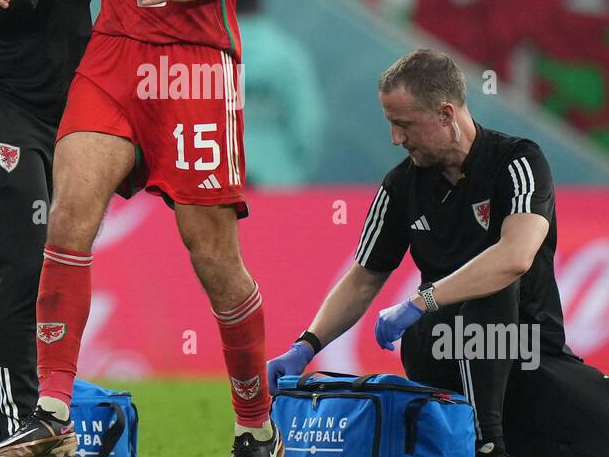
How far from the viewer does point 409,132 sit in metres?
7.57

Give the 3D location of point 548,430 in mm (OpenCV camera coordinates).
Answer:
(916, 759, 7861)

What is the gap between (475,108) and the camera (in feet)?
47.2

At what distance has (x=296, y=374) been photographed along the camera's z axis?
793cm

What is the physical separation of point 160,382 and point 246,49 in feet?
8.79

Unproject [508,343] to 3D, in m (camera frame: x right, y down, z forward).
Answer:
(0.76, 0.43, 7.74)

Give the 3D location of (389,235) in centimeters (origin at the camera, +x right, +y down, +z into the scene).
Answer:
(32, 3, 792)

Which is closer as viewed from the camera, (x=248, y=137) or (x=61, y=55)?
(x=61, y=55)

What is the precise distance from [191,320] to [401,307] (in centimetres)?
564

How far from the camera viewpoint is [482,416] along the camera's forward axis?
25.3 ft

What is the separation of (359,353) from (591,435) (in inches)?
196

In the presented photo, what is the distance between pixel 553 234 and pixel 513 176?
1.25 feet

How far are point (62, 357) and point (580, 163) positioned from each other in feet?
26.1

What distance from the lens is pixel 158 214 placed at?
1289 cm

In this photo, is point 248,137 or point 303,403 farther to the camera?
point 248,137

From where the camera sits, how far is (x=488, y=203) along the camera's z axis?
7.72 m

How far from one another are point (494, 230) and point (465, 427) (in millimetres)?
748

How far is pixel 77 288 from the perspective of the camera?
720 cm

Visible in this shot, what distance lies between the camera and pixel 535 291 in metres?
7.95

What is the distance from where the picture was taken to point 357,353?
41.7 feet

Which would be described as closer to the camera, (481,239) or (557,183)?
(481,239)
